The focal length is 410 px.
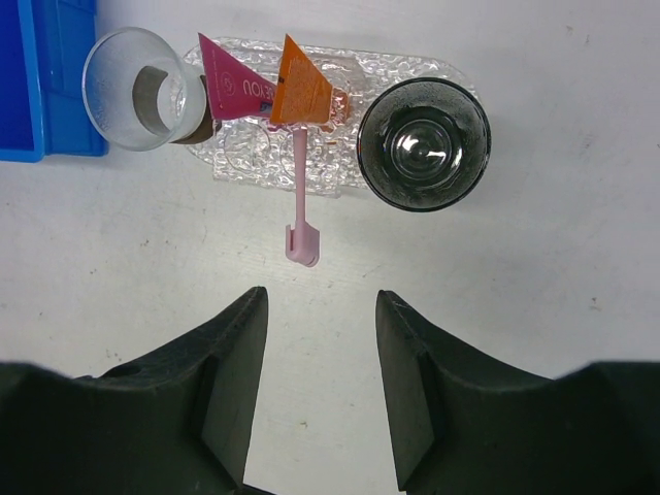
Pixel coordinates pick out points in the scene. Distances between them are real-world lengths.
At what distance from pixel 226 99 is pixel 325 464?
1.311 feet

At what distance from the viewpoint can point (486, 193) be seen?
0.358 m

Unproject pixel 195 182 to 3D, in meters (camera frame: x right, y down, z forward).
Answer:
(-0.134, -0.065, 0.409)

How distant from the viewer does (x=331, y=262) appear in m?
0.400

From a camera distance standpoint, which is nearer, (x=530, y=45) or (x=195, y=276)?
(x=530, y=45)

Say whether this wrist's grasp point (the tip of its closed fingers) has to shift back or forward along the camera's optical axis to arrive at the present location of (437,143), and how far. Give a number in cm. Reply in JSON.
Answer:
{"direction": "forward", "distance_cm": 15.2}

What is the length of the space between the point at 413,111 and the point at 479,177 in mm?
80

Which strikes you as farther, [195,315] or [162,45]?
[195,315]

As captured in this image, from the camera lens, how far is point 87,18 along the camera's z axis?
0.369 m

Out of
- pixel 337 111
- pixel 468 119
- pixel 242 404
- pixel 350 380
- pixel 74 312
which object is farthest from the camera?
pixel 74 312

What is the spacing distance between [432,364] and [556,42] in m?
0.348

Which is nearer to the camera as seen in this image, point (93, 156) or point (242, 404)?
point (242, 404)

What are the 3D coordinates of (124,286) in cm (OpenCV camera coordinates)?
(-22.9, 4.5, 45.4)

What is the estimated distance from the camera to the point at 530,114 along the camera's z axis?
337 millimetres

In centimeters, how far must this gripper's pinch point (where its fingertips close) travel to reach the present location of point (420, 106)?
19.4

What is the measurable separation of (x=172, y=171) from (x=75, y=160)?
115 mm

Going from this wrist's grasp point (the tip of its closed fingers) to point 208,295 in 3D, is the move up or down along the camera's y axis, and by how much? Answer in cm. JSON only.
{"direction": "down", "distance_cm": 3.4}

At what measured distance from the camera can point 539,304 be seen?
370 millimetres

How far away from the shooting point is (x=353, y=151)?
0.372m

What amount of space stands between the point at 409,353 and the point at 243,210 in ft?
1.111

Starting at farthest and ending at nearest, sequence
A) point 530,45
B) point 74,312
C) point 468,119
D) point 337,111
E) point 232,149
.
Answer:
1. point 74,312
2. point 232,149
3. point 530,45
4. point 337,111
5. point 468,119

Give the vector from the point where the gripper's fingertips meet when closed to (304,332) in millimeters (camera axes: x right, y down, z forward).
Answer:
(-21, 71, 274)

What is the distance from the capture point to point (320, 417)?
442 millimetres

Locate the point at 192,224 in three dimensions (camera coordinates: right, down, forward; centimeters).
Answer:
(-14.0, -2.3, 42.0)

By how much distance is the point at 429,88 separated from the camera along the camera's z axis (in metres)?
0.252

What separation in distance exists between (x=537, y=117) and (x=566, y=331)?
19.5cm

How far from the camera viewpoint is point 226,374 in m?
0.088
